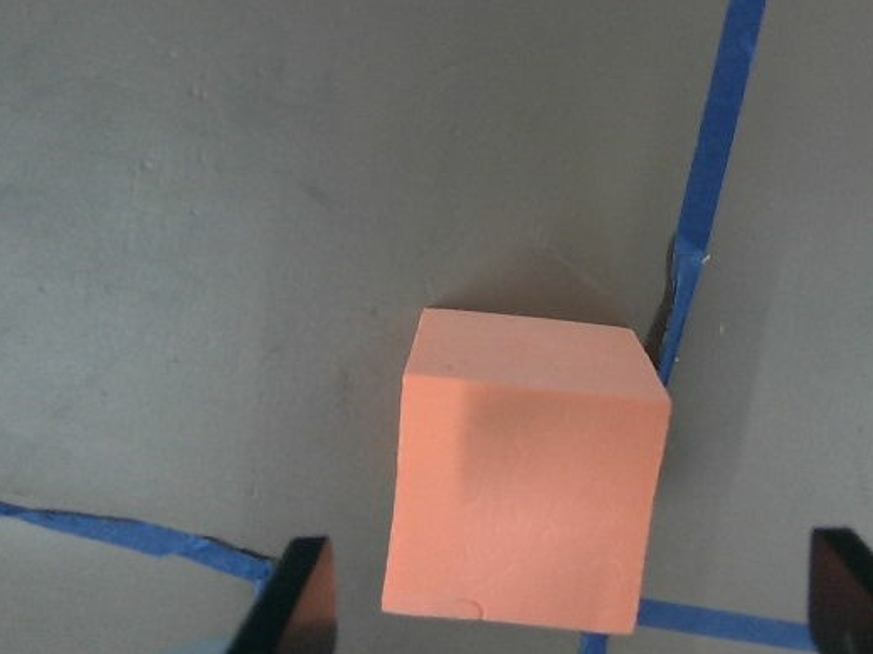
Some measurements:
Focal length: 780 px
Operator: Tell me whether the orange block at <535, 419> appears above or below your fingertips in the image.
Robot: above
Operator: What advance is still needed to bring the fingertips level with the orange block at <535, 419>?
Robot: 0.6 inches
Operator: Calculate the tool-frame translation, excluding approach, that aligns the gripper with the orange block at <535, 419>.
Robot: left by 0.2 inches, up by 0.9 inches
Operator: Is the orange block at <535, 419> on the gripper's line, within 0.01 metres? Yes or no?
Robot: no
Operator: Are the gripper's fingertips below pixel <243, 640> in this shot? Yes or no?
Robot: no
